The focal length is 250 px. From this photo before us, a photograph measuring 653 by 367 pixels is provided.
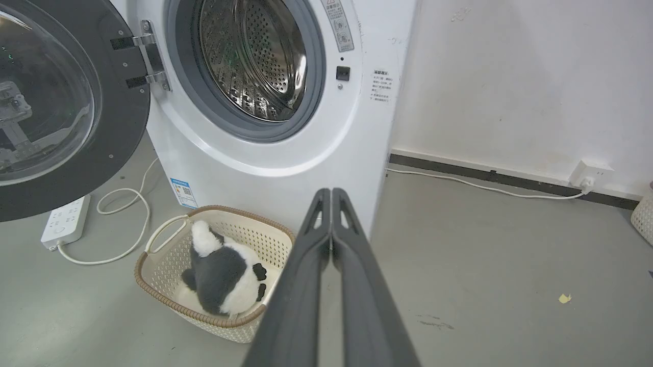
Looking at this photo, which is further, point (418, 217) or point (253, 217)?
point (418, 217)

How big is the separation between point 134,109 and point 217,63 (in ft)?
0.723

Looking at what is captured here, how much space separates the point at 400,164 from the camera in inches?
41.11

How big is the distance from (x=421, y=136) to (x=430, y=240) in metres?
0.410

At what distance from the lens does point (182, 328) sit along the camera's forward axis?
21.87 inches

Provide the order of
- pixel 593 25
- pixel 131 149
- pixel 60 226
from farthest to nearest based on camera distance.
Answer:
1. pixel 60 226
2. pixel 593 25
3. pixel 131 149

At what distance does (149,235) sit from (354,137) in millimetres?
687

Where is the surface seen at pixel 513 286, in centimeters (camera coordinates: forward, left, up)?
(65.6, -48.9, -23.3)

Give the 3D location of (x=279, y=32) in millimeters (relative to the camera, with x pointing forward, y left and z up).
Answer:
(715, 143, 477)

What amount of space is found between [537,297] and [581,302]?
0.112 meters

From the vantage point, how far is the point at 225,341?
1.777 ft

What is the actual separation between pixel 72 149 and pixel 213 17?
0.396m

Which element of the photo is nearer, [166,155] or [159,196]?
[166,155]

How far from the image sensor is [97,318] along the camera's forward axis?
55.9 centimetres

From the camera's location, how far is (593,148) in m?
0.802

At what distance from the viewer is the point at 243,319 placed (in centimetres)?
43.6

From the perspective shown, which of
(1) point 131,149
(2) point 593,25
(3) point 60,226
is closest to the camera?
(1) point 131,149

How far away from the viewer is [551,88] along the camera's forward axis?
0.746 metres

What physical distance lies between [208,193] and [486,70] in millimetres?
916

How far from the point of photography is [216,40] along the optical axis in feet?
1.945

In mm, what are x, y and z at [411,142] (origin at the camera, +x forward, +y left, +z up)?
(981, -322, 220)

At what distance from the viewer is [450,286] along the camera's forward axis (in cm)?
65.8
